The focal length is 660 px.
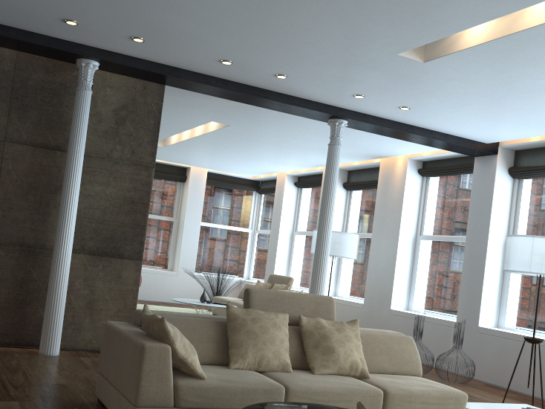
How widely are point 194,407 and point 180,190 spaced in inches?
431

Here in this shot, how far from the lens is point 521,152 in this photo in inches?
345

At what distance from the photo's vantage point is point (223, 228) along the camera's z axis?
15080mm

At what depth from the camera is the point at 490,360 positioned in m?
8.26

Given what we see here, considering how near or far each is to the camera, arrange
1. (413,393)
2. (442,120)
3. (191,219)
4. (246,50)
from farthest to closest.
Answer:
(191,219), (442,120), (246,50), (413,393)

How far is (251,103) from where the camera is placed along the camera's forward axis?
7466 mm

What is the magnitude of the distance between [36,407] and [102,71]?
3.72 metres

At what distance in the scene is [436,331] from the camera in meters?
9.17

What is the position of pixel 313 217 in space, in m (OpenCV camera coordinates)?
(0.82, 0.26, 13.25)

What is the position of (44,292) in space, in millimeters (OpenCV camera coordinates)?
(-2292, 881, 6455)

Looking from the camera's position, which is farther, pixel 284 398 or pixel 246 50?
pixel 246 50

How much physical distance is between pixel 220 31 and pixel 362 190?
6800 millimetres

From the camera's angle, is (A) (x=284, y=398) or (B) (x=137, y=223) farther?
(B) (x=137, y=223)

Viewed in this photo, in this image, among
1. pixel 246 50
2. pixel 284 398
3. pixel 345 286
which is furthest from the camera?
pixel 345 286

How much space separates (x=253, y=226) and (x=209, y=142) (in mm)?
4791

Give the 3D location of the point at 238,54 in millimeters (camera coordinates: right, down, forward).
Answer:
(-312, -1364, 6075)

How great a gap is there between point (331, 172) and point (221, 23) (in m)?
2.84

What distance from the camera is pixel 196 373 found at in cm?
399

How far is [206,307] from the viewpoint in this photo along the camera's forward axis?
1424cm

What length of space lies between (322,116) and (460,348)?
321 centimetres

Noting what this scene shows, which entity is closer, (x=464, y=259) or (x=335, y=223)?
(x=464, y=259)

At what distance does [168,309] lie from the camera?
1233cm

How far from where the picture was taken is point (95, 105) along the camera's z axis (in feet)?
22.1
